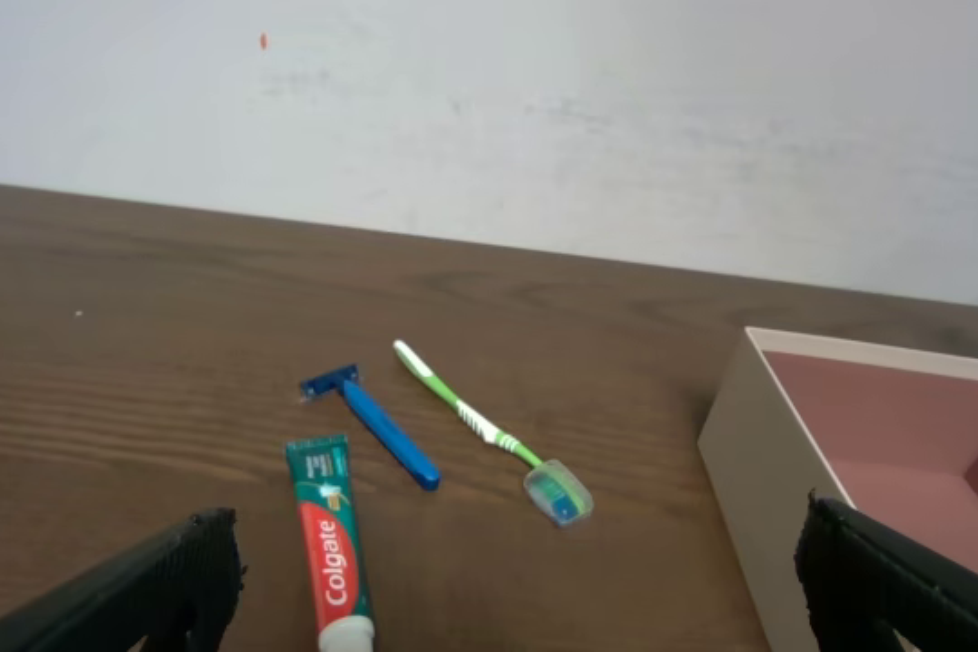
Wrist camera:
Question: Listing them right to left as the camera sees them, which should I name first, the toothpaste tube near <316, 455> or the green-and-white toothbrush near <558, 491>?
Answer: The green-and-white toothbrush

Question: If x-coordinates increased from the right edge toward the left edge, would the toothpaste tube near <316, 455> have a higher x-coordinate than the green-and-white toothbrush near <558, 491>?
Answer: Yes

